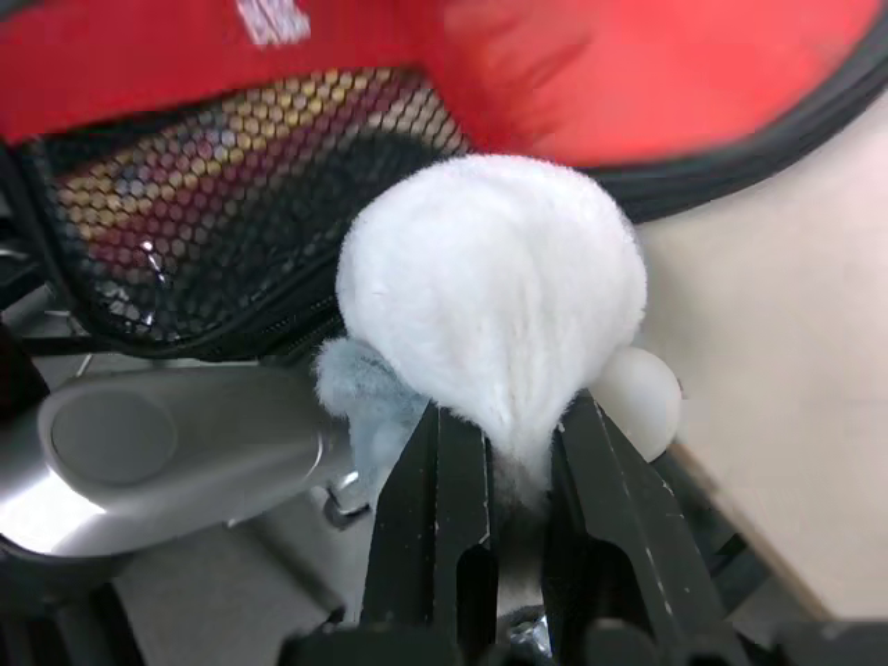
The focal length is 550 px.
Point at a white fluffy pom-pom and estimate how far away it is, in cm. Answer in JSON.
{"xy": [494, 299], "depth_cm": 7.2}
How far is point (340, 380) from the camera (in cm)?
9.6
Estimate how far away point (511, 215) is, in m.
0.08
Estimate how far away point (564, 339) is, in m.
0.07
